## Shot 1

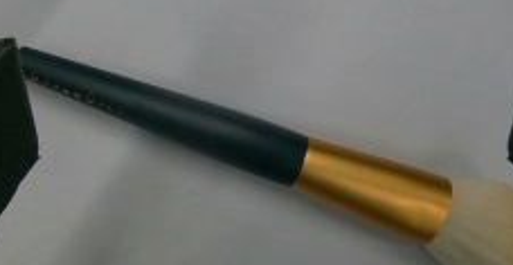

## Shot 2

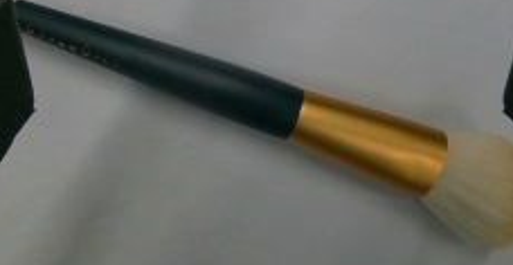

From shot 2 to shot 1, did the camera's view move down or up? up
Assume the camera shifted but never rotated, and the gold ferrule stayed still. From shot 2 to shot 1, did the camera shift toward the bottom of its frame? no
